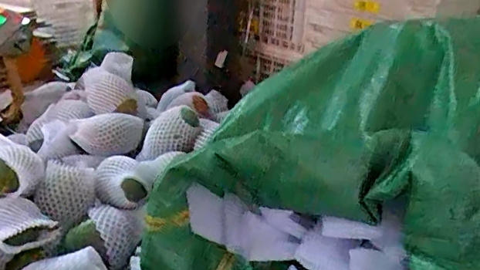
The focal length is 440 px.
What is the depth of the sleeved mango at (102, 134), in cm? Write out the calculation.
Edges: (69, 134), (143, 134)
Real span ≈ 18.1 cm
Apparent span = 143 - 69 = 74 px
Depth = focal length * real span / apparent span = 440 * 18.1 / 74 = 107.6 cm
